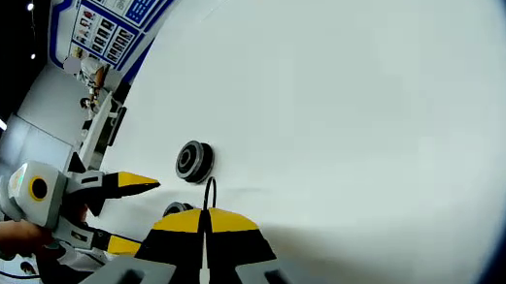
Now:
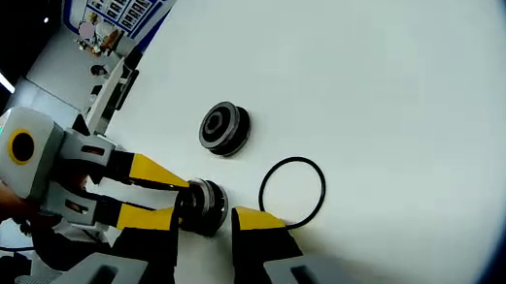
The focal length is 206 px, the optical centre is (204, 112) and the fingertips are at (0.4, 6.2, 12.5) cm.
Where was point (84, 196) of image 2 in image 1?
[84, 228]
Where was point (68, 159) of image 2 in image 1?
[73, 192]
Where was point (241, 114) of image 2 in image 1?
[205, 149]
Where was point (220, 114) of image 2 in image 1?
[189, 151]
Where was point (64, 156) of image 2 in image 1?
[69, 191]
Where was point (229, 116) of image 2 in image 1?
[195, 152]
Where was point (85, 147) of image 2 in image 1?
[84, 180]
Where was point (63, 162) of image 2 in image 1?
[69, 196]
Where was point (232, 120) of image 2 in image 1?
[198, 155]
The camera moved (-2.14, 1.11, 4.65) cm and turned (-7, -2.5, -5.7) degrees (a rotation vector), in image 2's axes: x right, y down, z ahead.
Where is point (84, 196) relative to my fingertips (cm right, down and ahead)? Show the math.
Same point in image 1: (84, 228)
Lens distortion: too large to triangulate
Estimated depth ≈ 13.5 cm
Right of the camera ≈ -9.7 cm
Down from the camera ≈ 6.7 cm
From the fingertips = (right, down, depth) − fingertips = (-9.7, 6.7, 13.5) − (0.4, 6.2, 12.5) = (-10.1, 0.5, 1.0) cm
Is that point where the fingertips would close? no
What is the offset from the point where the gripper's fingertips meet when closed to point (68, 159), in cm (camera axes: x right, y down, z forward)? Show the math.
Same point in image 1: (73, 192)
Lens distortion: too large to triangulate
Estimated depth ≈ 14.8 cm
Right of the camera ≈ -11.9 cm
Down from the camera ≈ 4.1 cm
From the fingertips = (right, down, depth) − fingertips = (-11.9, 4.1, 14.8) − (0.4, 6.2, 12.5) = (-12.3, -2.1, 2.3) cm
Is that point where the fingertips would close? no
